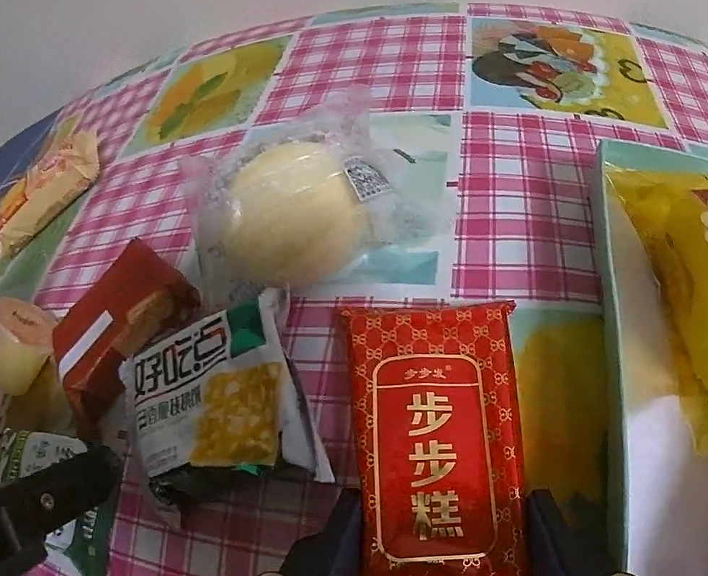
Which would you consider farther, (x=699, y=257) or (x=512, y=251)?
(x=512, y=251)

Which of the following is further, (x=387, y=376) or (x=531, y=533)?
(x=387, y=376)

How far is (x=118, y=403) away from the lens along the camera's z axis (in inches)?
6.54

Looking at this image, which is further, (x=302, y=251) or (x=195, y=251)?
(x=195, y=251)

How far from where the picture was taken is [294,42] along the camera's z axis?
0.309m

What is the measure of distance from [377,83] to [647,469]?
0.814 feet

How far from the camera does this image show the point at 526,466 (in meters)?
0.117

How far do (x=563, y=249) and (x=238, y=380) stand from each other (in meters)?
0.128

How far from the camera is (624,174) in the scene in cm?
14.2

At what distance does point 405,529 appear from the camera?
10.1cm

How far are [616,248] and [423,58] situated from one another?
186 mm

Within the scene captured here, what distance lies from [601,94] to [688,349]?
7.14 inches

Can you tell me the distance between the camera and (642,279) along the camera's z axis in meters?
0.139

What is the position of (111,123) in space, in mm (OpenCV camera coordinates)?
(-222, -157, 339)

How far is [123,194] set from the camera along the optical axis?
259 mm

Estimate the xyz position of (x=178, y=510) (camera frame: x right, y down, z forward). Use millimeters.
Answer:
(-63, 70, 129)

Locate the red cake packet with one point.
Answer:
(437, 446)

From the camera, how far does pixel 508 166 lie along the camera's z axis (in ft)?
0.636
